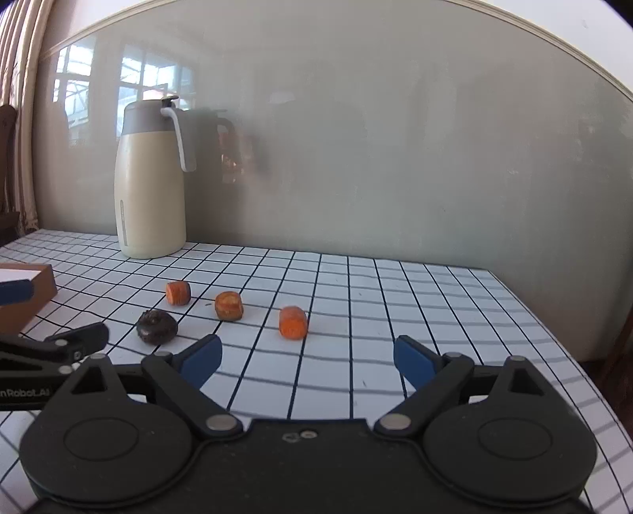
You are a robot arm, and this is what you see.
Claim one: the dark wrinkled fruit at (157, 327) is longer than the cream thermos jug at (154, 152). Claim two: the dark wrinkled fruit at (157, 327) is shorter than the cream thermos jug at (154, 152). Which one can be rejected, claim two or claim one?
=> claim one
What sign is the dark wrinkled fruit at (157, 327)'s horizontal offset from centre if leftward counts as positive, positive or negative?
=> positive
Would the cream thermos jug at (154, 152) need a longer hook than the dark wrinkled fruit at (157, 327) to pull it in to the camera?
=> yes
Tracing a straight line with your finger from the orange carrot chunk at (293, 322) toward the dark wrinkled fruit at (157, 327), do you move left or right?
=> left
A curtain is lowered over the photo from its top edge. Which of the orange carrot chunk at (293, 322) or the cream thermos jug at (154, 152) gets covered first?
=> the cream thermos jug
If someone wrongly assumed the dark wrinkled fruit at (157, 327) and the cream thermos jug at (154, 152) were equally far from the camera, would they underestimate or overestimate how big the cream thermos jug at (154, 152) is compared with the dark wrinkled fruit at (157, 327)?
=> underestimate
